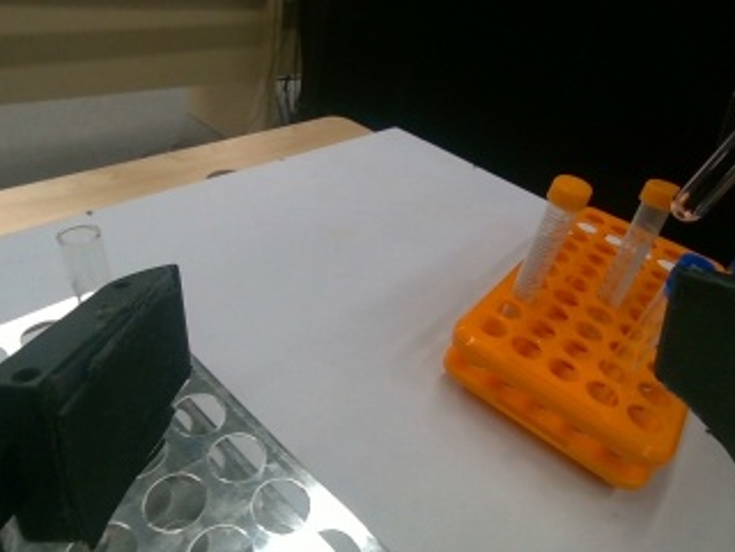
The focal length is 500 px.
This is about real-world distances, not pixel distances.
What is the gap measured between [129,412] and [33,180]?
6.169 ft

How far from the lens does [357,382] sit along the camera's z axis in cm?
30.4

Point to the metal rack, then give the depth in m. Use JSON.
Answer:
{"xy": [217, 484], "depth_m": 0.163}

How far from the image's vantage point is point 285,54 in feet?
5.78

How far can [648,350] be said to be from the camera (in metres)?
0.29

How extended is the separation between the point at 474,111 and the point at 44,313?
3.972 ft

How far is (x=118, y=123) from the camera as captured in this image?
2.04m

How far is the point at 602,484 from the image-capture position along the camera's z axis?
27.4cm

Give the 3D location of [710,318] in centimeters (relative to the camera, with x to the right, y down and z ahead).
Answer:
(5.6, 0.7, 8.0)

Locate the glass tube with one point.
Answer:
(731,162)

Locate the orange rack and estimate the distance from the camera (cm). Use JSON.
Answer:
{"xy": [573, 380], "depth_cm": 27.3}

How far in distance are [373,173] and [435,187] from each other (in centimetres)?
6.8

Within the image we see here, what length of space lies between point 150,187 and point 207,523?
1.294 ft

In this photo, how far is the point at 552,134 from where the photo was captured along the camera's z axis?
112.7cm

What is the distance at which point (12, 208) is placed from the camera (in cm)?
41.6

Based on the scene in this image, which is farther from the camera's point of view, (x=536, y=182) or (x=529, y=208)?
(x=536, y=182)

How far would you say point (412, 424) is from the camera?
28.6 centimetres

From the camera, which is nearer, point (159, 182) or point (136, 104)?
point (159, 182)

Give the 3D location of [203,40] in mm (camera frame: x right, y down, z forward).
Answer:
(-523, -752, 1584)
